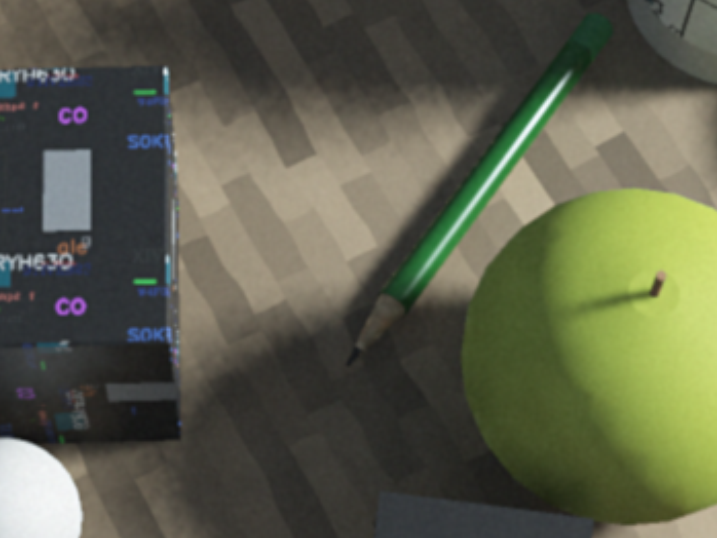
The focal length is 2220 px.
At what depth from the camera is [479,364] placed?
540mm

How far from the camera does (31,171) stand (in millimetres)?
540

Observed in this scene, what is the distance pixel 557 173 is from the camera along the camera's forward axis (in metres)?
0.62

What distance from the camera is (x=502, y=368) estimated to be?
1.745 feet

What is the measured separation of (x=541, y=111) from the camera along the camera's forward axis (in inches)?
24.35

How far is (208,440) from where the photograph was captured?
0.58 metres
